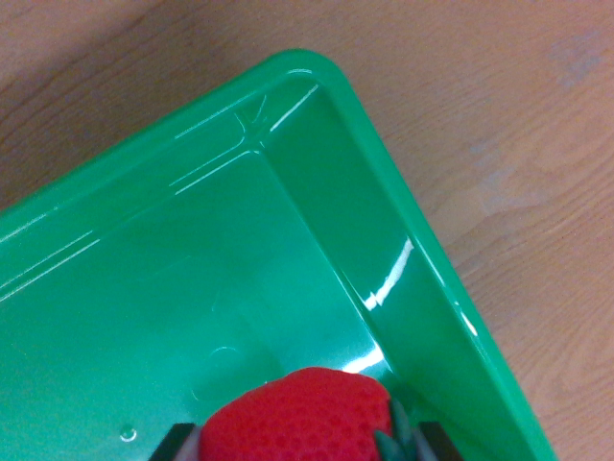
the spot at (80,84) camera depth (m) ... 0.245
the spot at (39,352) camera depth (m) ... 0.252
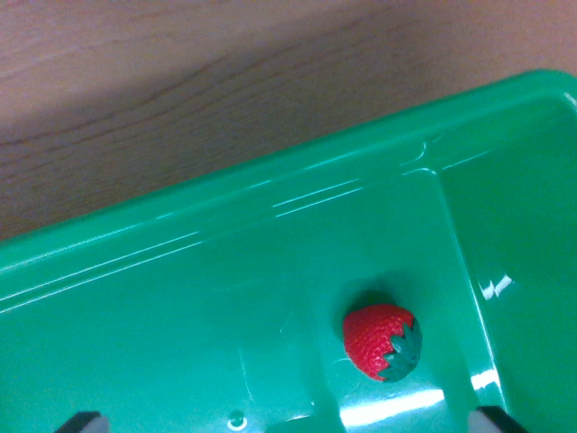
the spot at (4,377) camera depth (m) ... 0.215
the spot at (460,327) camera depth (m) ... 0.242
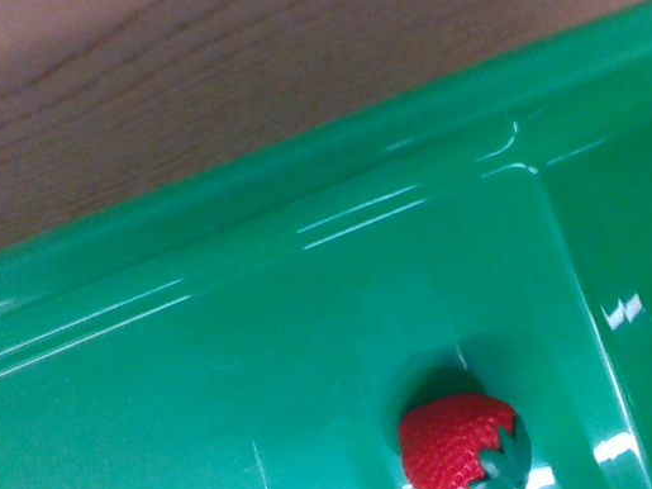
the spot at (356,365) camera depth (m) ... 0.203
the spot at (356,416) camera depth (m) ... 0.205
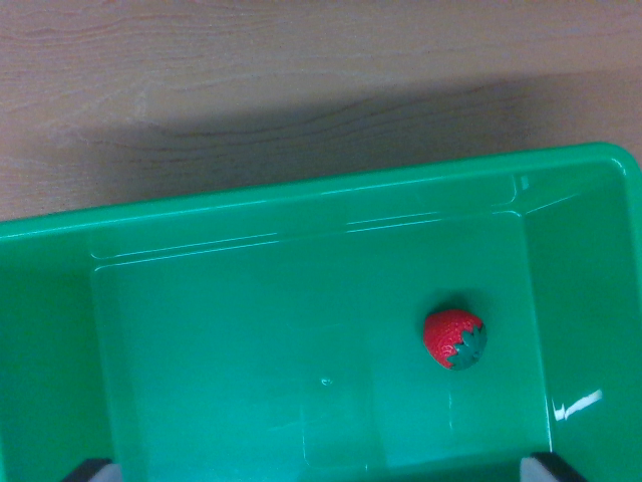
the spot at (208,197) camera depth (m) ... 0.179
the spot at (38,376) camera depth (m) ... 0.224
